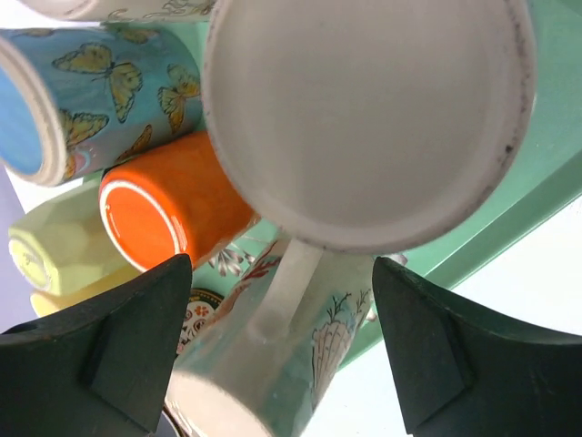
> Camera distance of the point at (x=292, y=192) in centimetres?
9.4 centimetres.
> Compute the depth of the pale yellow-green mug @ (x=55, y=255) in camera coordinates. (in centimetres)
26.1 centimetres.
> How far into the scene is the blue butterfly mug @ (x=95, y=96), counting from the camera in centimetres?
19.6 centimetres.
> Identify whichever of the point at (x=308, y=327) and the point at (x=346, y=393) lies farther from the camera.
The point at (x=346, y=393).
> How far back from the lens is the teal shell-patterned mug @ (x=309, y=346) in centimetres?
18.9 centimetres.
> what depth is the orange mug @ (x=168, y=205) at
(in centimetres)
20.8 centimetres.
